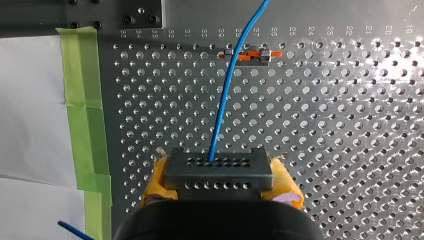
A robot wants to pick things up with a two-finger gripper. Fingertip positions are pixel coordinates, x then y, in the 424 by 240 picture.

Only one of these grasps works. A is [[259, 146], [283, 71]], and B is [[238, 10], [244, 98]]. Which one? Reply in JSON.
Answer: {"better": "B", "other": "finger_hits_object"}

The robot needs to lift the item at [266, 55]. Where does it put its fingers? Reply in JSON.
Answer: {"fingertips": [[215, 55], [289, 42]]}

